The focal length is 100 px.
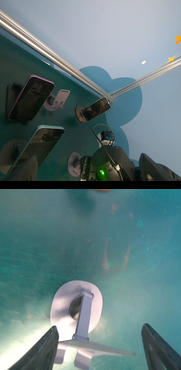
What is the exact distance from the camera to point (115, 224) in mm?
188

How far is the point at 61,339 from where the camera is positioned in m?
0.165

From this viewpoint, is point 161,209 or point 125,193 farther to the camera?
point 161,209

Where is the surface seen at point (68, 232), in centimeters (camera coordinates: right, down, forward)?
(-3.4, -7.0, 16.0)

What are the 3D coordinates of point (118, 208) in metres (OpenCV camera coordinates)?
(0.054, -0.130, 0.188)

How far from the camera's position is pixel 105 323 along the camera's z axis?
0.622ft

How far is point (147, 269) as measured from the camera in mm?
219

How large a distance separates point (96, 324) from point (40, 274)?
11.8cm

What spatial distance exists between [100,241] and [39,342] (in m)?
0.156

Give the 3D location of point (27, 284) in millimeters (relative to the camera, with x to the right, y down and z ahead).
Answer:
(-84, 6, 146)

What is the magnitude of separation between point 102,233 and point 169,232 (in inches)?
7.66

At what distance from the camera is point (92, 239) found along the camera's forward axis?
6.84 inches

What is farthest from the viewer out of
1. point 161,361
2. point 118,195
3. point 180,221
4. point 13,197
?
point 180,221

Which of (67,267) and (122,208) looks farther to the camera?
(122,208)

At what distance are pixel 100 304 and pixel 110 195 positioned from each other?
0.190 meters

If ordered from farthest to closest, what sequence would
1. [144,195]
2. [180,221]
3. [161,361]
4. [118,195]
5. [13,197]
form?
[180,221] → [144,195] → [118,195] → [13,197] → [161,361]

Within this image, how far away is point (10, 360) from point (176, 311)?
34.5 centimetres

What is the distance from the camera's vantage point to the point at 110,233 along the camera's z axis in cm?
18.5

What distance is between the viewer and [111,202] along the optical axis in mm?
183

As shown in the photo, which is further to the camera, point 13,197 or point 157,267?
point 157,267

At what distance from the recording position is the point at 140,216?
208 mm

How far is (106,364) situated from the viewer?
194 millimetres

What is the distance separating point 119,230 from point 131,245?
0.122 ft
